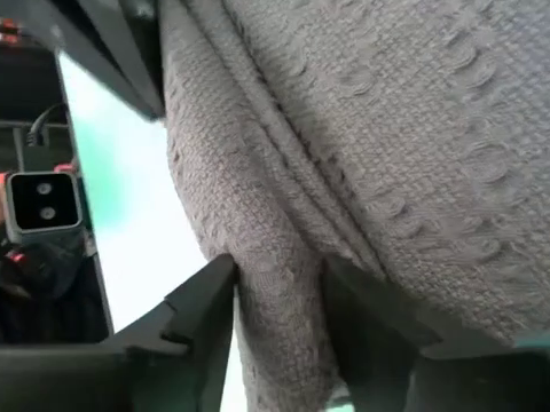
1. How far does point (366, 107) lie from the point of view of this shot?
4.2 in.
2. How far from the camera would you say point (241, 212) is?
4.0 in.
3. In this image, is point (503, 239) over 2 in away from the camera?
Yes.
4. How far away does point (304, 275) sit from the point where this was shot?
3.8 in.
